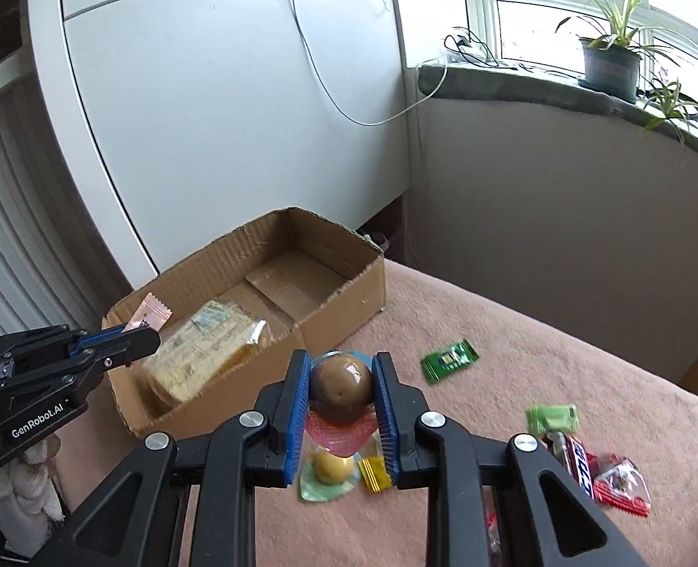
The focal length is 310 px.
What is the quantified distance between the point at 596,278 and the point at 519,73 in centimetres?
47.0

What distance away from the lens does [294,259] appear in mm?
374

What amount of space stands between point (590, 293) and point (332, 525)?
0.72 metres

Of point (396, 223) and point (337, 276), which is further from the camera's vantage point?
point (396, 223)

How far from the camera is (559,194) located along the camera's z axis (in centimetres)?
51.5

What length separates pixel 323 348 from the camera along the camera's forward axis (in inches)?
10.30

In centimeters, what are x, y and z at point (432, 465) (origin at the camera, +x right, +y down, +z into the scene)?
(2.1, 4.4, 6.5)

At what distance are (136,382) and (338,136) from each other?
49.0 centimetres

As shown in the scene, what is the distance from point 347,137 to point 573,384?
52.1cm

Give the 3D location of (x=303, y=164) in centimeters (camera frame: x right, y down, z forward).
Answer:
(-7.4, -19.3, 47.8)

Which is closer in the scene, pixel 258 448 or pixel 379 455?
pixel 258 448

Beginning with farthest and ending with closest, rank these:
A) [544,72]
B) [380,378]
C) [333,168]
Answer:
[544,72] → [333,168] → [380,378]

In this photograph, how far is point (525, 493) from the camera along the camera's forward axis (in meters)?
0.05

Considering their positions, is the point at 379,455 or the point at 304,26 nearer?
the point at 379,455

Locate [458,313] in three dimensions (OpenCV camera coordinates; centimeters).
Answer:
(10.5, 2.9, 28.6)

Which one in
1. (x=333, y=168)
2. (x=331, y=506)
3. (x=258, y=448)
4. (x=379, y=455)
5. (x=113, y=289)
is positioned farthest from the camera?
(x=333, y=168)

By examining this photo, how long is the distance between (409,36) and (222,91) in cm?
48.4

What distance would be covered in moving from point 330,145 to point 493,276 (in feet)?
1.73

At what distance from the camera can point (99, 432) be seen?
213 mm

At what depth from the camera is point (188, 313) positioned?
1.061ft

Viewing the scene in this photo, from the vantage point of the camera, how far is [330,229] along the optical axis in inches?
12.71

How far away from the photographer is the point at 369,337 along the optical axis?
0.920 ft

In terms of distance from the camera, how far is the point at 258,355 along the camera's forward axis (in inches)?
8.02
